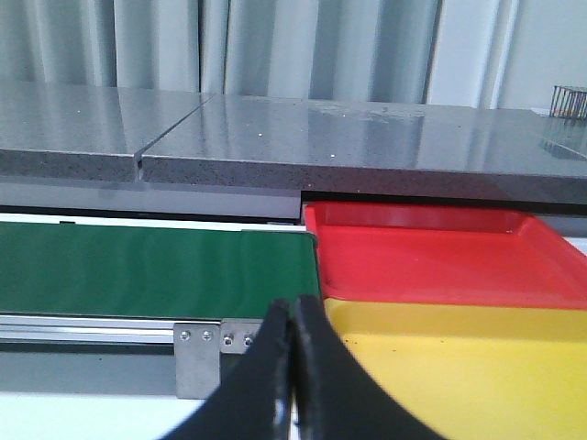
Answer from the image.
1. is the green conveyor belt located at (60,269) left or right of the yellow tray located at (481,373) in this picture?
left
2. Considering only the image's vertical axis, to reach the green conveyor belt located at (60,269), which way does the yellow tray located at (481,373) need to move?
up
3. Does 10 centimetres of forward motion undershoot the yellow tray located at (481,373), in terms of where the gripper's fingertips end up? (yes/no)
yes
